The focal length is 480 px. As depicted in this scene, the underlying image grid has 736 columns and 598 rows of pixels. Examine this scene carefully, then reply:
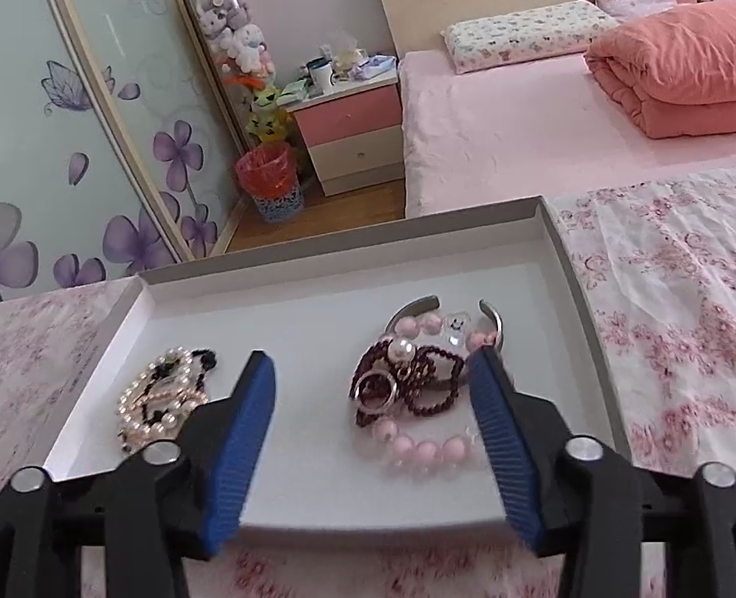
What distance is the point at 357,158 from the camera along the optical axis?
6.351 ft

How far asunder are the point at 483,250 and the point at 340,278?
103 millimetres

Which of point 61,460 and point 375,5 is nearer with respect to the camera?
point 61,460

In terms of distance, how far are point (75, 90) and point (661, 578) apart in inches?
65.36

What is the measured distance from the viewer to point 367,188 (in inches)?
79.69

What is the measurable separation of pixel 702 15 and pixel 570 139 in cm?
51.1

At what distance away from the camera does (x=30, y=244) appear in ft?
3.35

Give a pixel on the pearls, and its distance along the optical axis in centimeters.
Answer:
(163, 395), 28.9 centimeters

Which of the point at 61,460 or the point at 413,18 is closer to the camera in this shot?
the point at 61,460

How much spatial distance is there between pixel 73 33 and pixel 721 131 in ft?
6.09

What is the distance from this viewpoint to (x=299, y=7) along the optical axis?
182.9cm

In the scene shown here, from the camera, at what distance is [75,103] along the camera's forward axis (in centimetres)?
120.1

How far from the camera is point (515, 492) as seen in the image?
0.262ft

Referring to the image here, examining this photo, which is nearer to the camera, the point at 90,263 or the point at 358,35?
the point at 90,263

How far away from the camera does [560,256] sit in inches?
10.21

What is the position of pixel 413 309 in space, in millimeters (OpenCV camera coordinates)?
(27, 7, 286)

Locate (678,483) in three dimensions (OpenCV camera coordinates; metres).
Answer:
(0.058, 0.037, 0.071)

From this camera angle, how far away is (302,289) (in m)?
0.34
